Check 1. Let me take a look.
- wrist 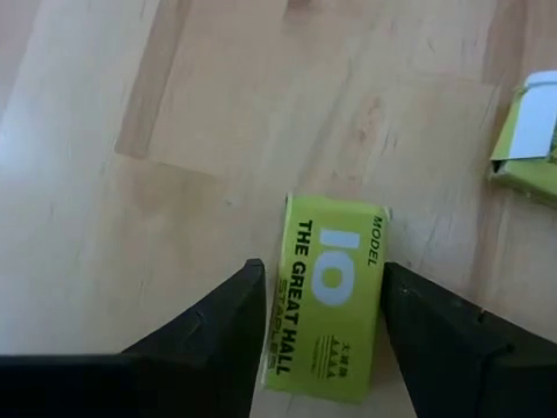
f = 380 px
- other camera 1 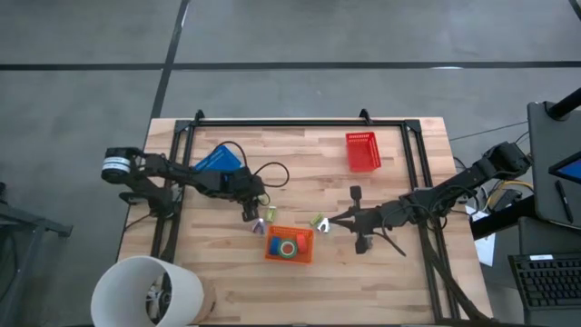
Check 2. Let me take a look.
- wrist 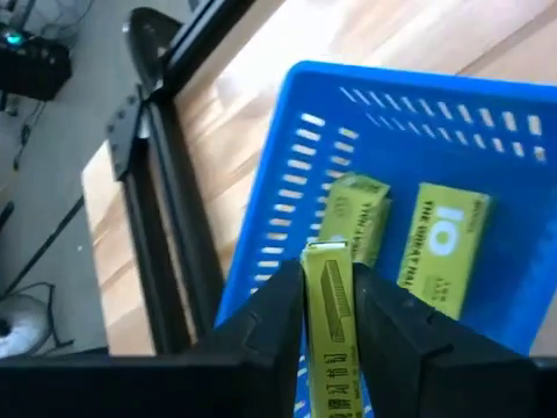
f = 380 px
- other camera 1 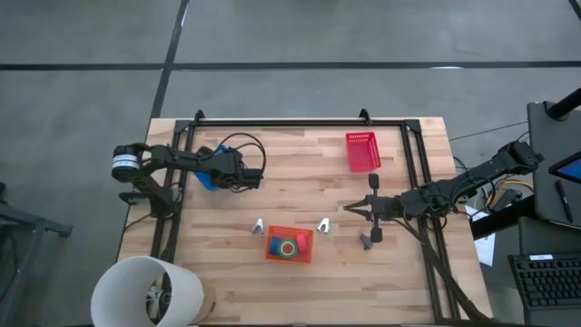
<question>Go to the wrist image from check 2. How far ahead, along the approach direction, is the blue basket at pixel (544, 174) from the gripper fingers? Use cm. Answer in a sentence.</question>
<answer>For the fingertips to be even with the blue basket at pixel (544, 174), the arm must advance 4cm.</answer>
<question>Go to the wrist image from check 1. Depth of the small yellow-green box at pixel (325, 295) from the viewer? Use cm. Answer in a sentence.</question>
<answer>The depth at the small yellow-green box at pixel (325, 295) is 9cm.</answer>
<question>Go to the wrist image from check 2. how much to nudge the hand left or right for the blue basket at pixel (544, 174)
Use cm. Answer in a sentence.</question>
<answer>The left-right offset of the blue basket at pixel (544, 174) with respect to the end effector is 9cm to the right.</answer>
